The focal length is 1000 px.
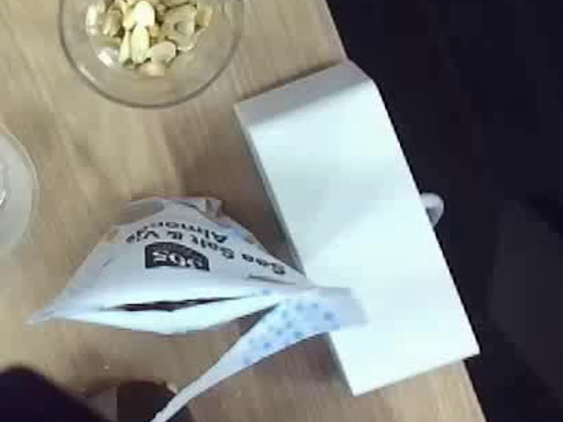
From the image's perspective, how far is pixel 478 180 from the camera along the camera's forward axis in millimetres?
1498

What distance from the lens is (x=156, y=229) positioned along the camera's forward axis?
541mm

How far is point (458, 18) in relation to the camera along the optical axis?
1.454 metres

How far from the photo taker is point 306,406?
68.6 centimetres

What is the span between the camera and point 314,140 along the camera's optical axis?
1.932 feet

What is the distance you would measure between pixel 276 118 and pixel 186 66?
3.48 inches

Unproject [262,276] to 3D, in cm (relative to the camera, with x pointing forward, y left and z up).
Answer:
(51.7, 1.1, -3.2)

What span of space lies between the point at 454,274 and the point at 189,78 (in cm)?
104.5

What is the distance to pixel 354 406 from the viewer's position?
69.1cm

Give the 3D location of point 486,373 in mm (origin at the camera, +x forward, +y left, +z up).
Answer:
(1528, -271, -220)

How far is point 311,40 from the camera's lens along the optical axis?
639mm

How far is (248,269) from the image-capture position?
0.521m

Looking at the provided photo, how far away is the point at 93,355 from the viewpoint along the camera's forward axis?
0.653 metres

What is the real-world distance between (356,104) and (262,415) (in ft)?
0.728

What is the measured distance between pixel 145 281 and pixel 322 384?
0.236 m

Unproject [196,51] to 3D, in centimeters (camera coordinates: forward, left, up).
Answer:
(50.8, 4.2, 8.0)
